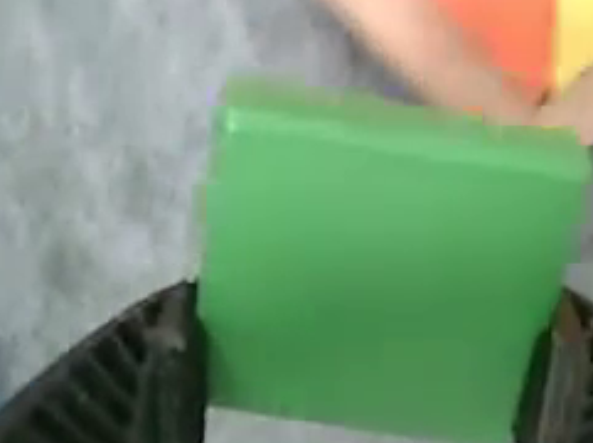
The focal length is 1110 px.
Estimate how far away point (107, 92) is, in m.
0.161
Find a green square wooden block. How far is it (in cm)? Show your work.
Pixel: (390, 269)
Opposite edges: (203, 239), (558, 293)
Size in the image = √((558 - 203)² + (293 - 239)²) = 359 px
True size ≈ 3.8 cm
Distance = focal length · true size / size in the image = 1110 · 3.8 / 359 = 11.7 cm
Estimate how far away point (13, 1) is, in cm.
15.7
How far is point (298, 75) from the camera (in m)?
0.161
